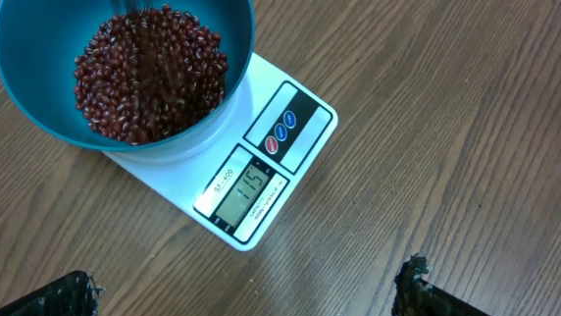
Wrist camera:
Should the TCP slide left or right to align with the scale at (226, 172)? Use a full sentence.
In this image, the scale at (226, 172) sits on the gripper's left.
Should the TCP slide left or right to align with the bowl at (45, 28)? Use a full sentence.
In this image, the bowl at (45, 28) sits on the gripper's left.
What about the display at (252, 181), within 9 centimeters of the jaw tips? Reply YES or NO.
NO
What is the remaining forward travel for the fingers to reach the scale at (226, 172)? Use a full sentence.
The forward offset of the scale at (226, 172) from the gripper's fingertips along the gripper's axis is 17.3 centimeters.
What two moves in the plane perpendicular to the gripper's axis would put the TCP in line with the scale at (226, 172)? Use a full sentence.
The in-plane displacement from the gripper axis to the scale at (226, 172) amounts to 1.9 centimeters left and 4.2 centimeters down.
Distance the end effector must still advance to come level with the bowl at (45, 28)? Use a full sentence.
The approach-axis offset between the TCP and the bowl at (45, 28) is 18.5 centimeters.
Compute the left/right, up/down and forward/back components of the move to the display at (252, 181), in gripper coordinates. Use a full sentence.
In the end effector's own frame, reaching the display at (252, 181) takes a move of 0.3 centimeters right, 5.0 centimeters down and 17.2 centimeters forward.
